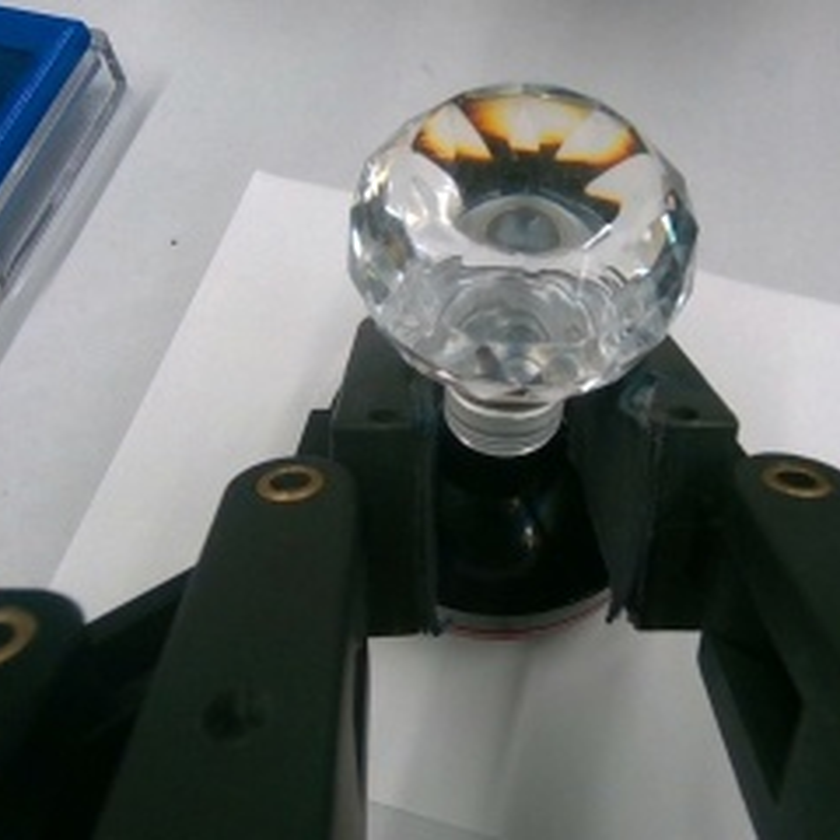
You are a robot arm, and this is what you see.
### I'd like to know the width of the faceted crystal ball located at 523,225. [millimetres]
35

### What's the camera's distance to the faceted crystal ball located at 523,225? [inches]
3.1

